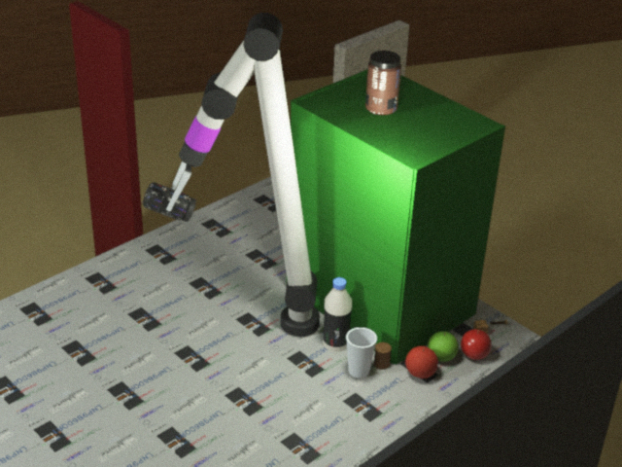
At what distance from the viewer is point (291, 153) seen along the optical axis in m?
2.423

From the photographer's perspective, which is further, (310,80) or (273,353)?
(310,80)

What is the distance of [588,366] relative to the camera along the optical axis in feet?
7.862

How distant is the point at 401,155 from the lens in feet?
7.691

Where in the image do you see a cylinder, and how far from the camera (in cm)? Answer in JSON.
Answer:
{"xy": [382, 356], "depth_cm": 257.9}

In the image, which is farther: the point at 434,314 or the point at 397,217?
the point at 434,314

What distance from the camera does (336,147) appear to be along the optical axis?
2.463m

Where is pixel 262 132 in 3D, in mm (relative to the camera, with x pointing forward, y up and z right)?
(5396, 507, -242)

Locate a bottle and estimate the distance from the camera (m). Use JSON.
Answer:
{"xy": [336, 317], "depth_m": 2.588}

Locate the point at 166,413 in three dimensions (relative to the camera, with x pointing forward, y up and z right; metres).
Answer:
(2.461, -0.412, -0.332)

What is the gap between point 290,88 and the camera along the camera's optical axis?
19.019ft

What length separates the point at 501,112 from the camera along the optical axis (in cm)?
565.2

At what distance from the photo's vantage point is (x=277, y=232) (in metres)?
3.061

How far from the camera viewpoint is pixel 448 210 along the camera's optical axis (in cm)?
245.9

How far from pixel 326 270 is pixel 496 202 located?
241.5 cm

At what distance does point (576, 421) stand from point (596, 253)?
2253mm

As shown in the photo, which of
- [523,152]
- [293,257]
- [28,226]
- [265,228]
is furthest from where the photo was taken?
[523,152]

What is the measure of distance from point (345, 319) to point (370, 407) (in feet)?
0.744

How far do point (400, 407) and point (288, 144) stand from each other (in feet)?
2.185
